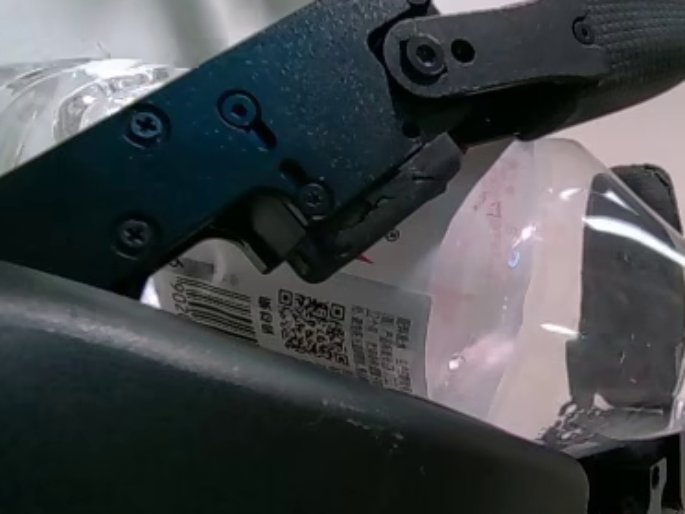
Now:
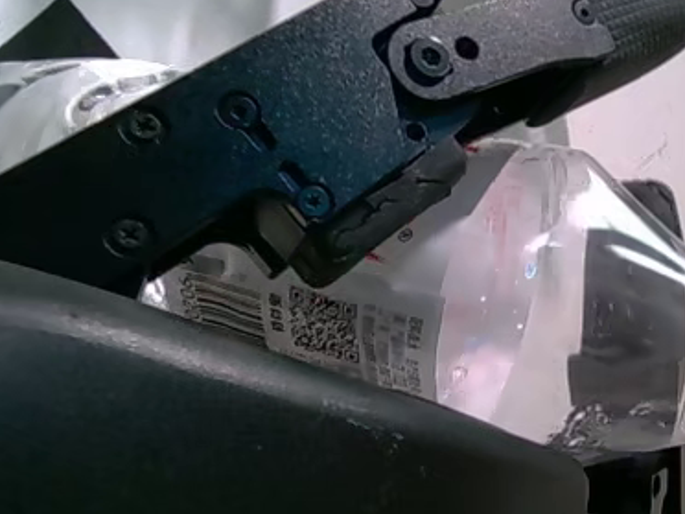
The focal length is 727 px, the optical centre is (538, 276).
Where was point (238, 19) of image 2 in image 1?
out of view
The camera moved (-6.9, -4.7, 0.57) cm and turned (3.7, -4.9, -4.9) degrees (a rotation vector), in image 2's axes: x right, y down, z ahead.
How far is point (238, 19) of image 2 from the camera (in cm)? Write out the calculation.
Same point in image 1: out of view, so can't triangulate
Depth by eye ~ 21.6 cm
